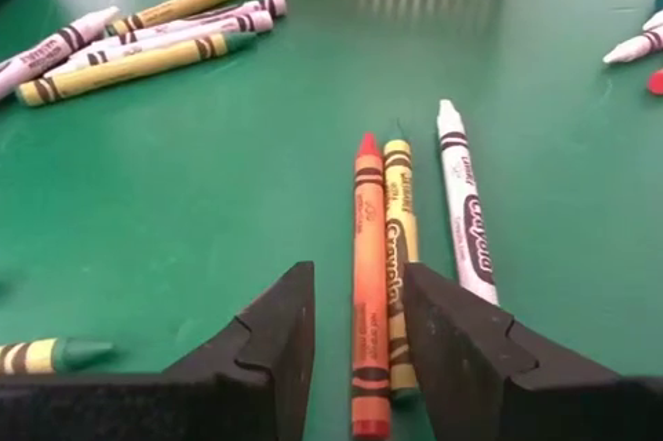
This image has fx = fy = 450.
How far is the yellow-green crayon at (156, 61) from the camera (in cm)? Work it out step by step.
Physical size ≈ 9.2 cm
Endpoints: (18, 97), (256, 36)
Size in the image = √((256 − 18)² + (97 − 36)²) = 246 px
Depth = focal length × physical size ÷ size in the image = 450 × 9.2 ÷ 246 = 16.8 cm
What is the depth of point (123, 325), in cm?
11.4
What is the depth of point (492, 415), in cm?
6.2
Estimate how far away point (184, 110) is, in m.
0.164
